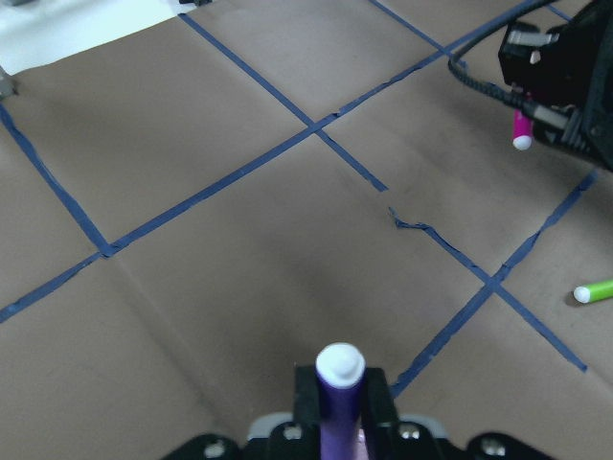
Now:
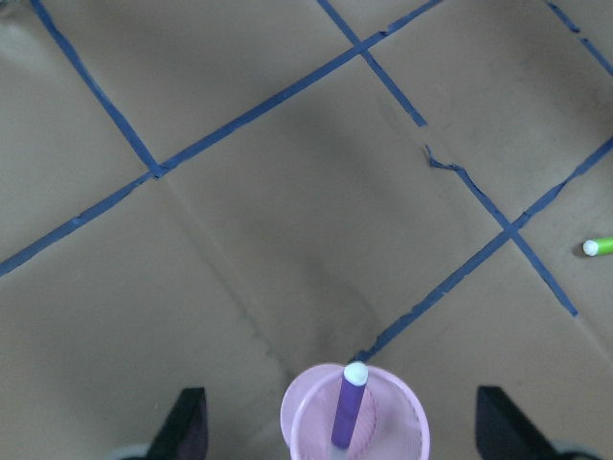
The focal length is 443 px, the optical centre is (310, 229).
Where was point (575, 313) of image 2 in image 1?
[584, 368]
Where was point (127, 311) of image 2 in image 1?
[62, 406]
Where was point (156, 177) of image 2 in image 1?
[106, 257]
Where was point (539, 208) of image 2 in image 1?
[518, 259]
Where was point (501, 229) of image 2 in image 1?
[482, 283]
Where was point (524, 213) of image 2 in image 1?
[503, 265]
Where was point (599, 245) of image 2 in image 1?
[590, 291]
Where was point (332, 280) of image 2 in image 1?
[303, 352]
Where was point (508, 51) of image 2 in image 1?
[456, 122]
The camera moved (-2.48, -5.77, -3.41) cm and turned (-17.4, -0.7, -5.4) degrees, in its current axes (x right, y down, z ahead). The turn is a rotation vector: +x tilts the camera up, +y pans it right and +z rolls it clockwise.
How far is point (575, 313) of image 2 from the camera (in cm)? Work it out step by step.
In image 1: (584, 368)
Lens distortion: small
Corrected for the turn = (584, 368) rotated by (17.4, 0.7, 5.4) degrees = (569, 254)
Shift in y = 254 - 313 = -59 px
Pixels from centre = 254 - 229 = 25 px
Depth = (focal length × move down - pixels from centre × move ahead) / shift = (443 × (-5.77) - 25 × (-3.41)) / (-59) = (-2556.11 - (-85.25)) / (-59) = -2470.86 / (-59) = 41.9 cm
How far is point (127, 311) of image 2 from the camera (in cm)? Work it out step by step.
In image 1: (62, 406)
Lens distortion: small
Corrected for the turn = (62, 406) rotated by (17.4, 0.7, 5.4) degrees = (76, 241)
Shift in y = 241 - 311 = -70 px
Pixels from centre = 241 - 229 = 12 px
Depth = (focal length × move down - pixels from centre × move ahead) / shift = (443 × (-5.77) - 12 × (-3.41)) / (-70) = (-2556.11 - (-40.92)) / (-70) = -2515.19 / (-70) = 35.9 cm
